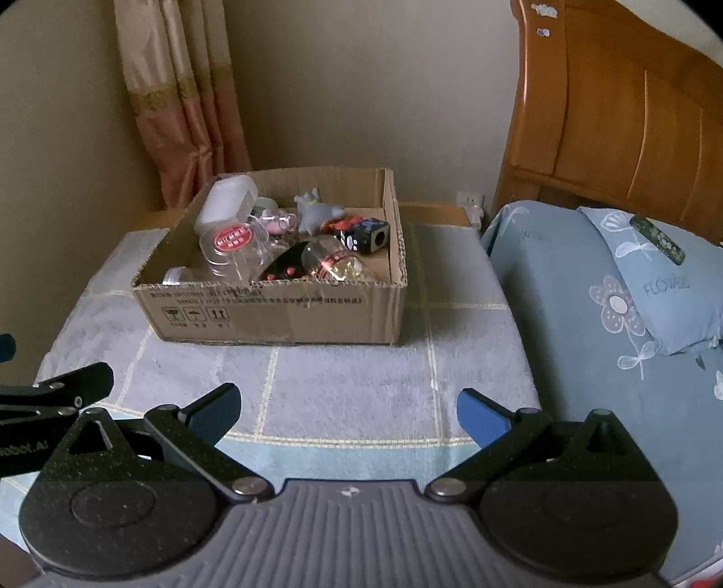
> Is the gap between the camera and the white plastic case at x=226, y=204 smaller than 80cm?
yep
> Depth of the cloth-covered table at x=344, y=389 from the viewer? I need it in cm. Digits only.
28.5
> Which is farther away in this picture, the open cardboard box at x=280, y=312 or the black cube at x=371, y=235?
black cube
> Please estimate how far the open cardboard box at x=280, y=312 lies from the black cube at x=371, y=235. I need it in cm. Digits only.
13.8
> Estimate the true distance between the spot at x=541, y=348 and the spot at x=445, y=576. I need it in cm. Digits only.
52.6
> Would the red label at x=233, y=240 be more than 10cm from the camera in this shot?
yep
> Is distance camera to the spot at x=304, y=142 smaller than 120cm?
yep
